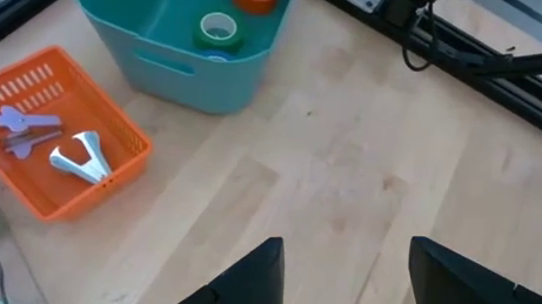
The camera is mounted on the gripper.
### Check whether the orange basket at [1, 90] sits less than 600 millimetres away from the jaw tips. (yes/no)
yes

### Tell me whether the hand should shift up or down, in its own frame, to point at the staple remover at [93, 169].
down

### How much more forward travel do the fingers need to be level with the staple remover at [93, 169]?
approx. 25.9 centimetres

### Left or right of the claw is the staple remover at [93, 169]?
left

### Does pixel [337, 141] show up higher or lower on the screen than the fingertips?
higher

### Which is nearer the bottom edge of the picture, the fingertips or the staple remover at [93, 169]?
the fingertips

